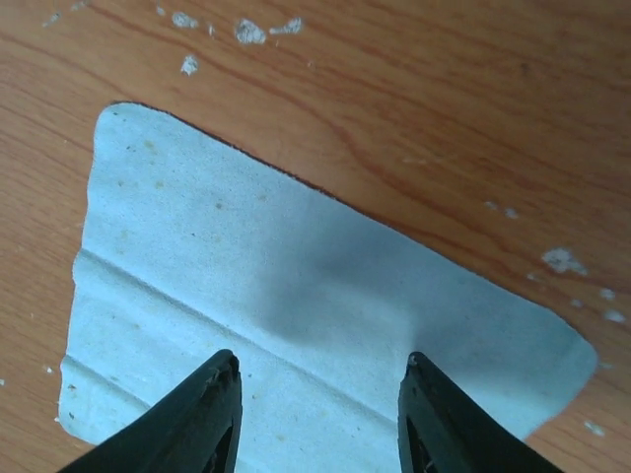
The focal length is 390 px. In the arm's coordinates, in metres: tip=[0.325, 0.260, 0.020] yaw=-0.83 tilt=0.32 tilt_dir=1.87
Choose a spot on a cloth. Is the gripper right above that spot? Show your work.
Cloth: pixel (296, 286)
Spot straight below the gripper: (331, 343)
Error right in the picture ≈ -0.009 m
Error up in the picture ≈ 0.017 m
Picture right, in the arm's axes = (cos(yaw), sin(yaw)) = (cos(-0.83), sin(-0.83)) = (0.675, -0.738)
Picture up, in the arm's axes = (-sin(yaw), cos(yaw)) = (0.738, 0.675)
Move = error right × picture right + error up × picture up = -0.009 × (0.675, -0.738) + 0.017 × (0.738, 0.675) = (0.006, 0.018) m
New position = tip + move = (0.325, 0.260) + (0.006, 0.018) = (0.331, 0.278) m
Distance to move = √(0.006² + 0.018²) = 0.019 m
Lined up (within 0.02 m)? 0.019 < 0.02, so yes
